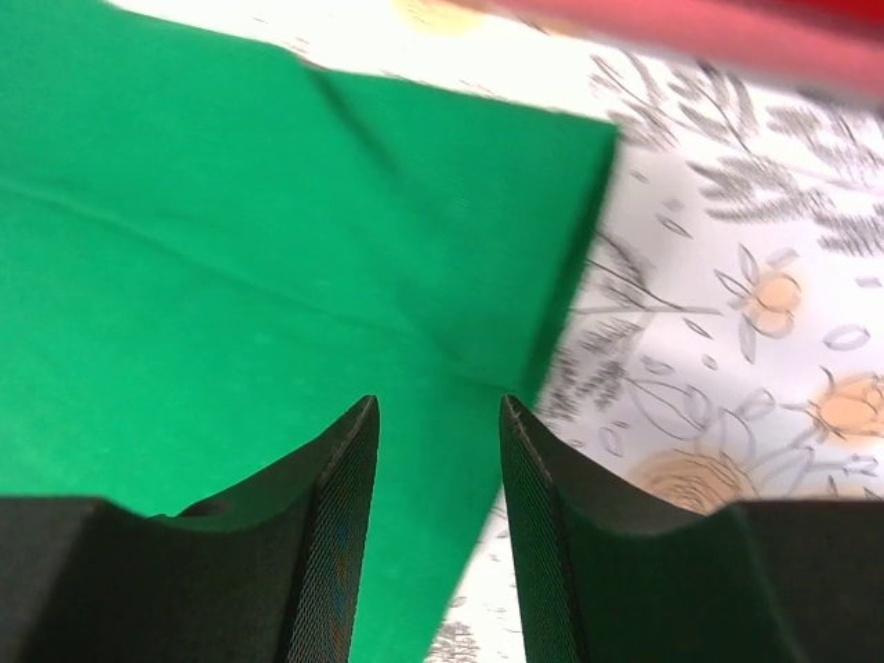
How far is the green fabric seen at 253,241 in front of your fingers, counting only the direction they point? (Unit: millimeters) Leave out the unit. 77
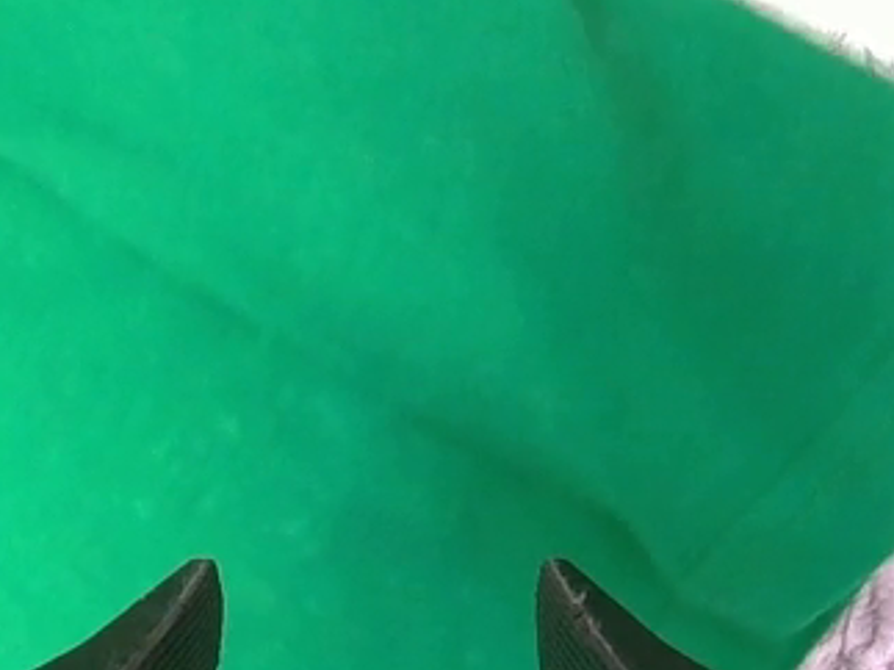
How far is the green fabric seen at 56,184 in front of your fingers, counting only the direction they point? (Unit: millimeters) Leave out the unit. 83
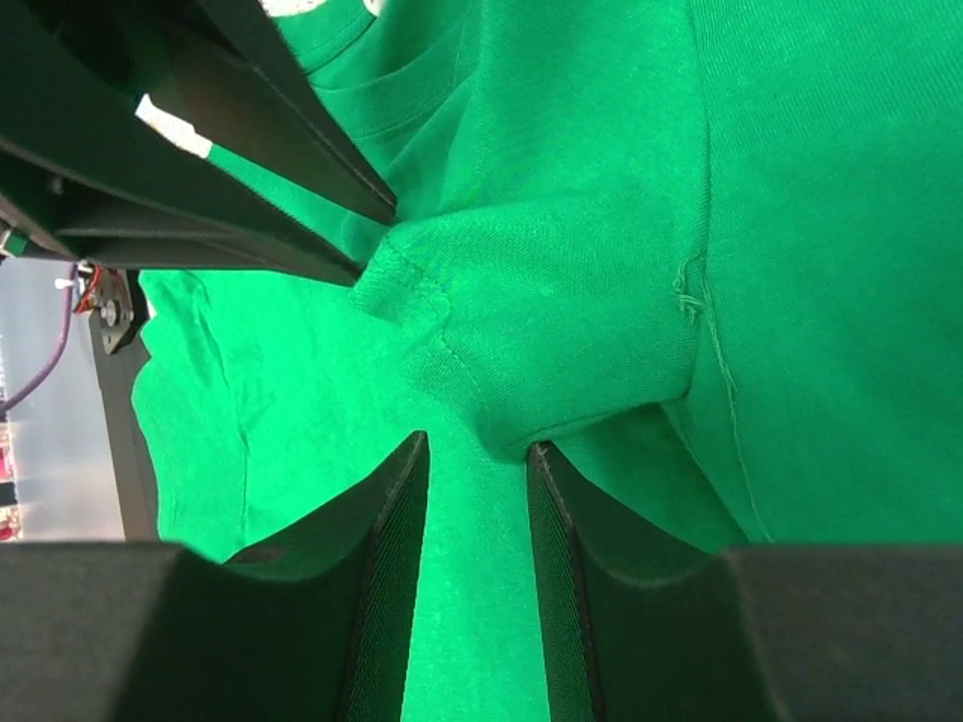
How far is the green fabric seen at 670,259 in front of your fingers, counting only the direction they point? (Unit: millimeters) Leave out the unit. 28
